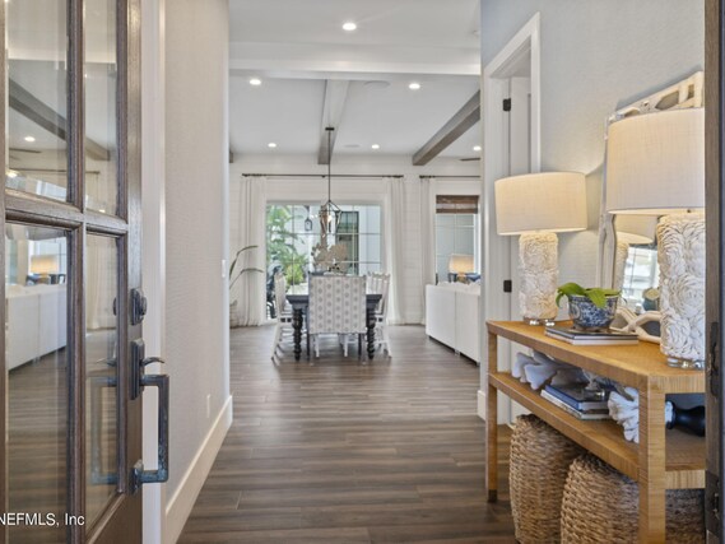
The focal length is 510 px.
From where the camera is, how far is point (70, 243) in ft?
2.29

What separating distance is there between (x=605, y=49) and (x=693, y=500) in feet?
5.87

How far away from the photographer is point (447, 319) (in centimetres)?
639

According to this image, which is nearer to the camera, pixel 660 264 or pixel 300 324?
pixel 660 264

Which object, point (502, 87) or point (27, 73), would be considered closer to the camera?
point (27, 73)

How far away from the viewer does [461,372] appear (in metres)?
5.14

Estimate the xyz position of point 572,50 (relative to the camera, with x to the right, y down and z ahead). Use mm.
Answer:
(1019, -1076, 2484)

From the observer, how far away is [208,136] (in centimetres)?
282

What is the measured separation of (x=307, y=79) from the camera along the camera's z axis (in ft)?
17.8

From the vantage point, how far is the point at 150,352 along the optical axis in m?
1.70

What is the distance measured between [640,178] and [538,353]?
1.01m

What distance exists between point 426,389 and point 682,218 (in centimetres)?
331

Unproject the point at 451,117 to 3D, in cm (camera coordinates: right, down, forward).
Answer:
(122, -211, 697)

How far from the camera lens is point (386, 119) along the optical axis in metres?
7.06

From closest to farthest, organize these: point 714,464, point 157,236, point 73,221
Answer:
point 714,464 → point 73,221 → point 157,236

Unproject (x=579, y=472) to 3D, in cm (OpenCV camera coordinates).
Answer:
(66, 61, 155)

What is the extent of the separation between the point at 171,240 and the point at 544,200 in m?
1.56

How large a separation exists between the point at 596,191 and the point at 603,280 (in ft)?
1.40

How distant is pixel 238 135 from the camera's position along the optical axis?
309 inches

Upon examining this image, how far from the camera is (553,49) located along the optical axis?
2663 millimetres

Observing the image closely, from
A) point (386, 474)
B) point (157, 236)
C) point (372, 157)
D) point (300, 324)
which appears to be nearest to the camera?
point (157, 236)

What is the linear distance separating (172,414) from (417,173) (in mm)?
8070

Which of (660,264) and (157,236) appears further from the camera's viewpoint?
(157,236)
